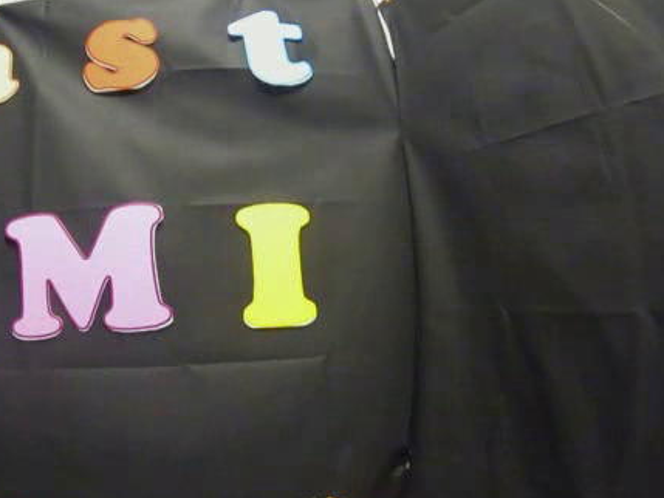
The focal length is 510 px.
Which has the lower depth value, the surface at [271, 147] or the surface at [109, 477]?
(A) the surface at [109, 477] (B) the surface at [271, 147]
Answer:
(A) the surface at [109, 477]
Tell me which of the surface at [387, 333] and the black cloth wall at [116, 419] sits nearer to the lens.
(A) the surface at [387, 333] (B) the black cloth wall at [116, 419]
Answer:
(B) the black cloth wall at [116, 419]
Checking: how far is the surface at [602, 300] from my camera right now?
(A) 793 millimetres (B) 515 millimetres
Answer:
(A) 793 millimetres
Where along the depth axis is the surface at [237, 209], counting from the camera?
(A) 702 millimetres (B) 1111 millimetres
Answer:
(B) 1111 millimetres
Please determine how far apart the surface at [109, 477] and the black cloth wall at [116, 419] are.
(A) 149 millimetres (B) 292 millimetres
Answer:
(A) 149 millimetres
the depth at the surface at [423, 333]?
(A) 639 millimetres (B) 1143 millimetres
Answer:
(B) 1143 millimetres
Report the depth value at the surface at [256, 132].
(A) 1176 millimetres (B) 1845 millimetres
Answer:
(A) 1176 millimetres
